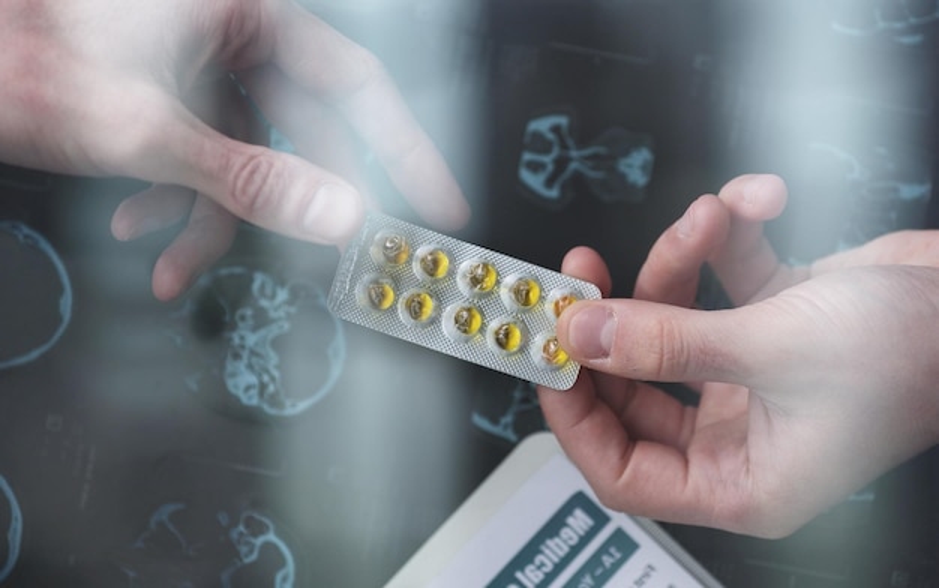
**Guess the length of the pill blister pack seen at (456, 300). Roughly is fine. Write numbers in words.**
Eight centimetres.

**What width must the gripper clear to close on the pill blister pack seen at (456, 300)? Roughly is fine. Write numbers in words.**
Three centimetres.

